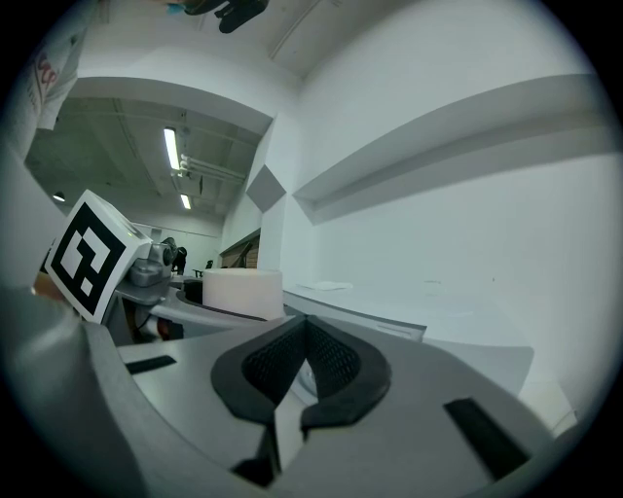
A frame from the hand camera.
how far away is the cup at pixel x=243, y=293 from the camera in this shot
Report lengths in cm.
10.5 centimetres.
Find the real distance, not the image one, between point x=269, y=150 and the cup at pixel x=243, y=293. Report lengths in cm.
91.2 centimetres.
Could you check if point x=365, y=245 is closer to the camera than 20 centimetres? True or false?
False.
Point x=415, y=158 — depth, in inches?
17.0 inches.
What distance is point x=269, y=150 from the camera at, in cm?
76.2 centimetres.
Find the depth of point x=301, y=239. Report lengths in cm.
81.2 centimetres.
